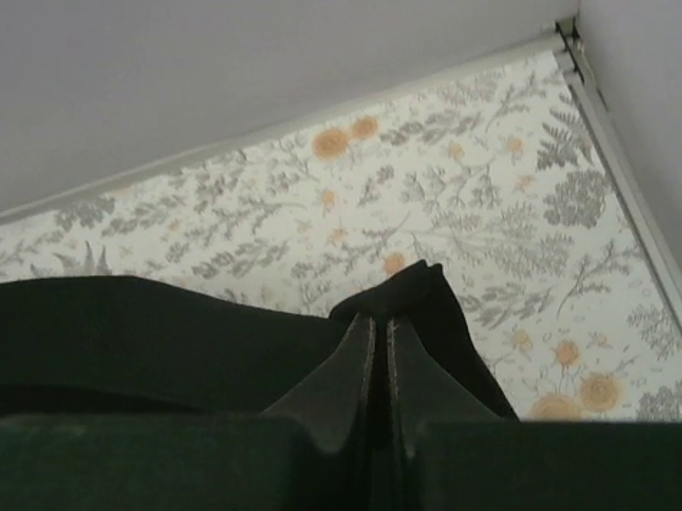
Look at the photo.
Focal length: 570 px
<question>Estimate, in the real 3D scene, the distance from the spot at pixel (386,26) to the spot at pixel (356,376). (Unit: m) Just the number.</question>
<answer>0.528</answer>
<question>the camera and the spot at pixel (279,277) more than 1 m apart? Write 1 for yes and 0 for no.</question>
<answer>0</answer>
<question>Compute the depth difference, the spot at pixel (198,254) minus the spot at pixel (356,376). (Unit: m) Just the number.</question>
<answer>0.506</answer>
